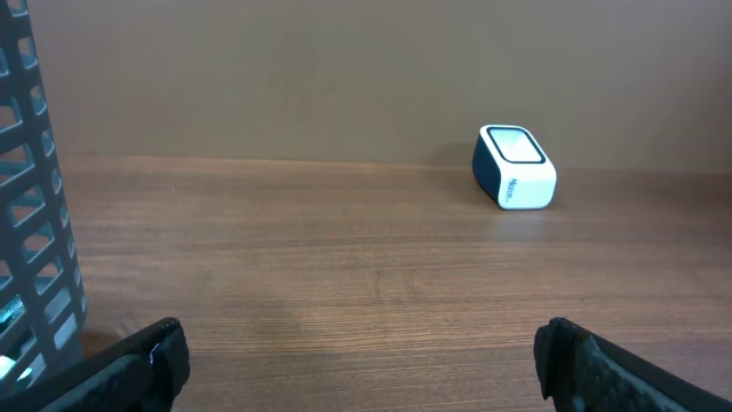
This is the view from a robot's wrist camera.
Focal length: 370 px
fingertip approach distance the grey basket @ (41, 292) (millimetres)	93
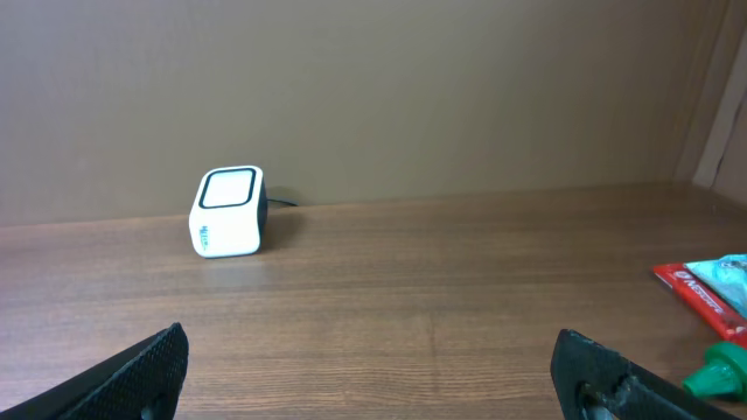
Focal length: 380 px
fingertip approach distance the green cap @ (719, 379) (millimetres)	125
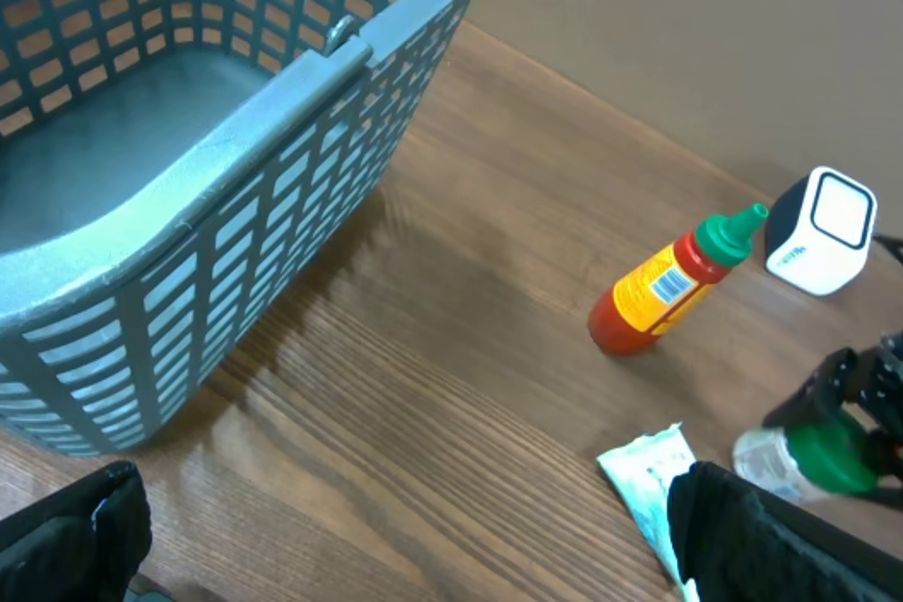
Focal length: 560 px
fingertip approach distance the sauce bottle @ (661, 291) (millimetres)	328
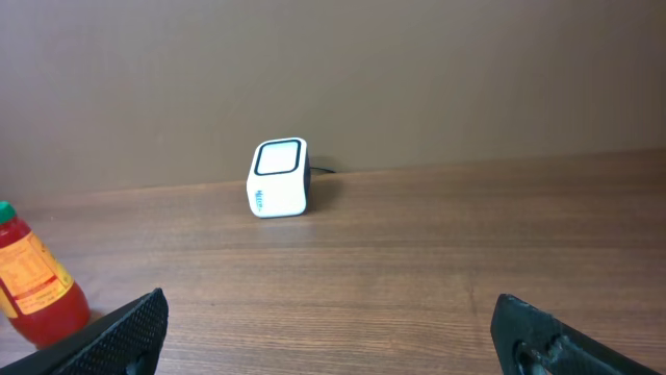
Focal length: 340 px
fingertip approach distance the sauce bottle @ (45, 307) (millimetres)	177
